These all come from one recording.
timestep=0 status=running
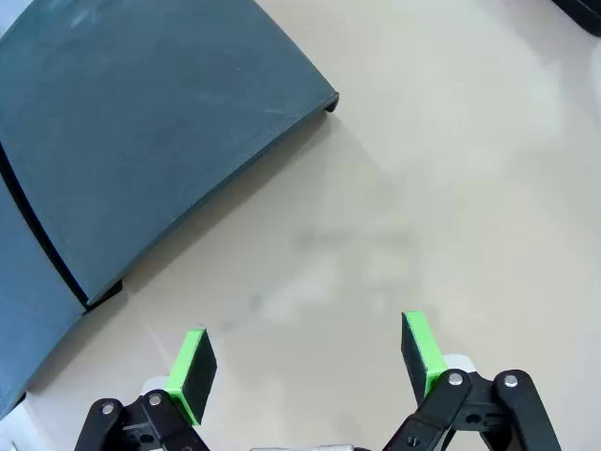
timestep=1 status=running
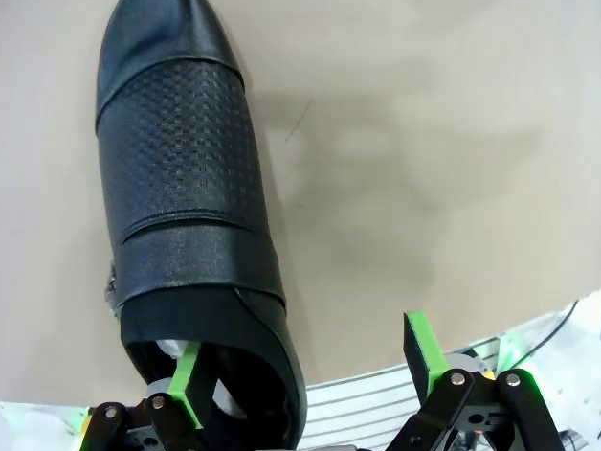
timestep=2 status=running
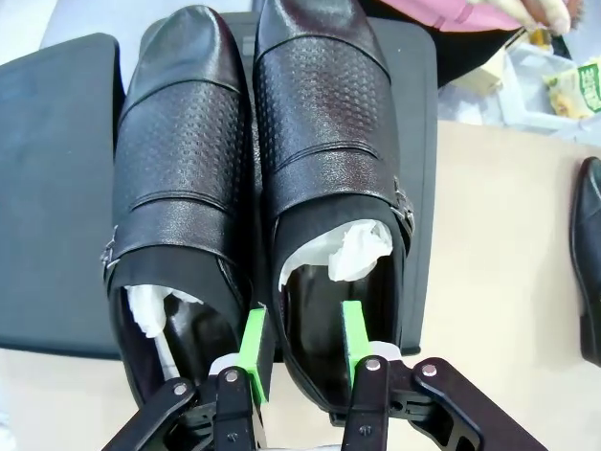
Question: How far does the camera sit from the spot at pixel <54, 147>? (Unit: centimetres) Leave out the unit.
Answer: 20.9

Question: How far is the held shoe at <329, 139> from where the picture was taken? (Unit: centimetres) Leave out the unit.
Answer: 15.4

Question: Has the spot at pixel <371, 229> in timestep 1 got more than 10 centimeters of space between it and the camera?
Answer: yes

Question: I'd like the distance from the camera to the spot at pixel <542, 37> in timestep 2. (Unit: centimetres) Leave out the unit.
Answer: 116.6

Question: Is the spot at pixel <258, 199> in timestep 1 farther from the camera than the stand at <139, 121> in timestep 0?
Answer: no

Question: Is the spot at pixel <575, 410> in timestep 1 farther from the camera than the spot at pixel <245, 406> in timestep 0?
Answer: yes

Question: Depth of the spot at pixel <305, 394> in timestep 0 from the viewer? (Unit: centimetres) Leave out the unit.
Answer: 23.4

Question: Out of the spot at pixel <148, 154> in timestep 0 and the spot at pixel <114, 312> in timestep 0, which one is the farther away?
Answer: spot at pixel <114, 312> in timestep 0

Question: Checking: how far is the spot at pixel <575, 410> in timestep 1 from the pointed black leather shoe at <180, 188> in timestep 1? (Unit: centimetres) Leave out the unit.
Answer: 48.7

